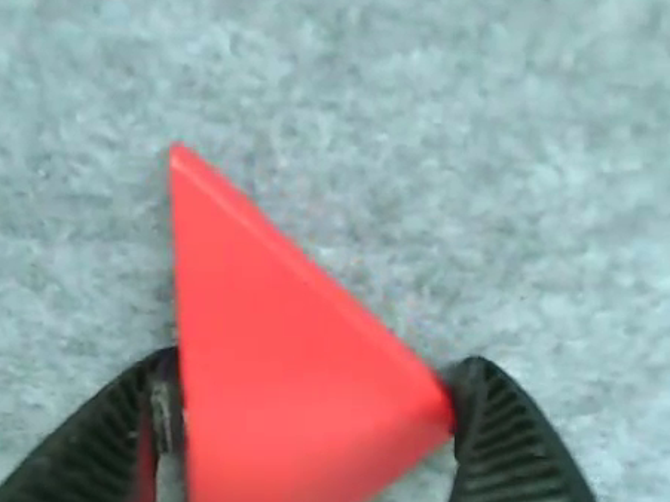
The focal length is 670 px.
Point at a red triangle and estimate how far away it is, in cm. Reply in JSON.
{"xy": [312, 409], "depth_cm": 10.9}
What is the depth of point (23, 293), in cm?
11.2
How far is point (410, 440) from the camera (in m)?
0.11
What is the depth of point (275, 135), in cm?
10.1
